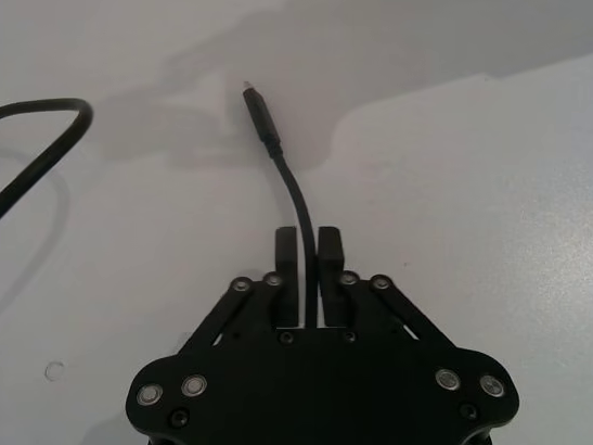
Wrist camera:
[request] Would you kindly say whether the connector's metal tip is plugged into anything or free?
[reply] Free, not plugged in
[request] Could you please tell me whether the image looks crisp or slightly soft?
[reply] Slightly soft
[request] I want to know how far the plug at (259, 112) is from the camera. Measure in meters. Answer in JSON.
[reply] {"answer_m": 0.205}
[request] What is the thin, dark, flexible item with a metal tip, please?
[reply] A cable with a connector
[request] Pick the nearer of the surface at (268, 380) and the surface at (441, 126). Answer in JSON.
[reply] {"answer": "surface at (268, 380)"}
